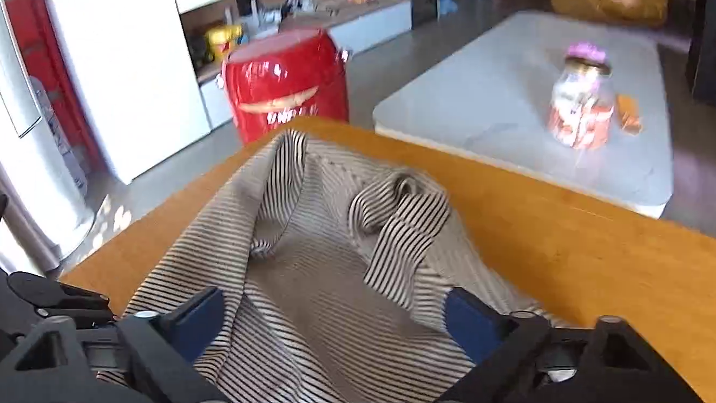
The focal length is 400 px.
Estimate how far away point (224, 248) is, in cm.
30.5
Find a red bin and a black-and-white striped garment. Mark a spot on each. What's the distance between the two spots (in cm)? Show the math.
Red bin: pixel (280, 78), depth ≈ 75.1 cm
Black-and-white striped garment: pixel (334, 254), depth ≈ 31.9 cm
Gap across the image ≈ 30.6 cm
Depth gap = 75.1 - 31.9 = 43.2 cm
Total distance = √(gap across the image² + depth gap²) = √(30.6² + 43.2²) = 52.9 cm
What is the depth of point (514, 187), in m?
0.380
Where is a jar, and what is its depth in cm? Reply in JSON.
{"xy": [581, 104], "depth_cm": 59.2}
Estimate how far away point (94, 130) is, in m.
1.491
